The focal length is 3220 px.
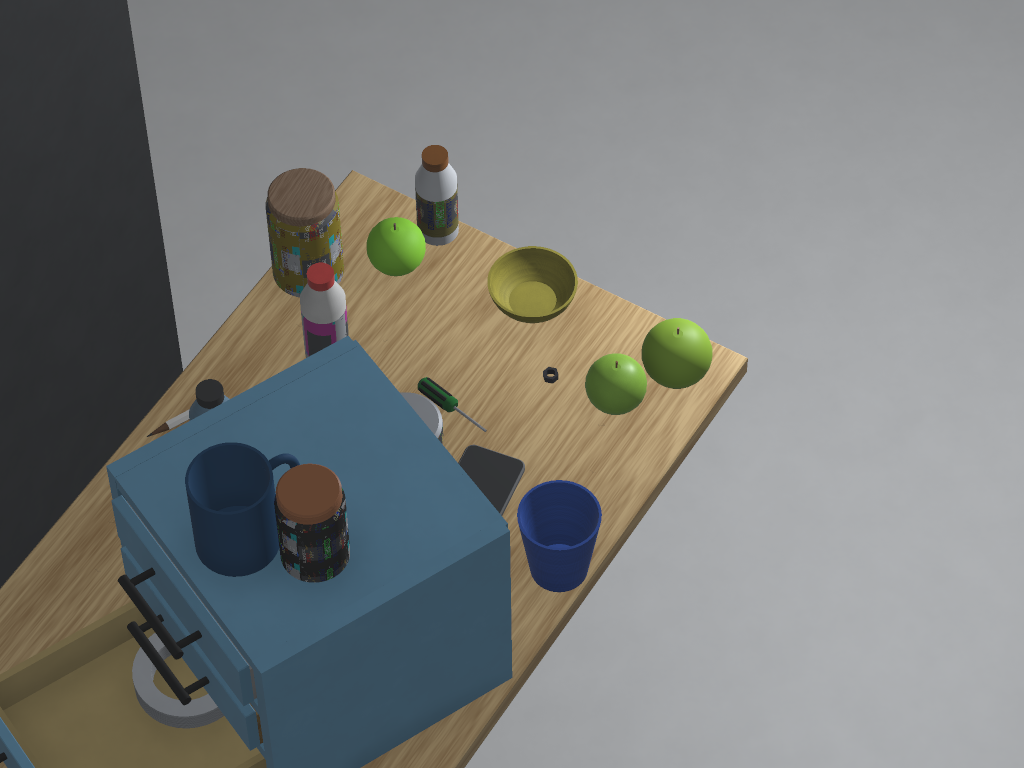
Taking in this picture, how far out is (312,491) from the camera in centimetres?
305.2

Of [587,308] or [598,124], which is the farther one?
[598,124]

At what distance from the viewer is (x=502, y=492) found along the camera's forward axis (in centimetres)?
351.4

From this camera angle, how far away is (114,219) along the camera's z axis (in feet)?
13.261

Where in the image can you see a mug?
(234,507)

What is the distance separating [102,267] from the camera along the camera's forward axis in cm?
407.0

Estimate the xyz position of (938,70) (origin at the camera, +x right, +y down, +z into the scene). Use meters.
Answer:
(0.656, -0.482, 4.963)

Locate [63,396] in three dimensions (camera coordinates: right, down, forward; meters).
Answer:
(-0.574, 0.016, 4.130)

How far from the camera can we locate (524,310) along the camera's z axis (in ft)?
12.036

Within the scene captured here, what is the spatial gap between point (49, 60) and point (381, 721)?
3.068ft

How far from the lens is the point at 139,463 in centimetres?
321.3

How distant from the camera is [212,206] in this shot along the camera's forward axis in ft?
15.793

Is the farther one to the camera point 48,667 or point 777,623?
point 777,623

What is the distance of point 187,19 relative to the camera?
16.534ft

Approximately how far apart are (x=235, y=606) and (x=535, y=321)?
66.0 cm

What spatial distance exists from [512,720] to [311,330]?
0.902 meters

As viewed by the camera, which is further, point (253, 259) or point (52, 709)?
point (253, 259)

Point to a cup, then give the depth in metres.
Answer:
(559,533), 3.467 metres

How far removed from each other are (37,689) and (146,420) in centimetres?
37.2
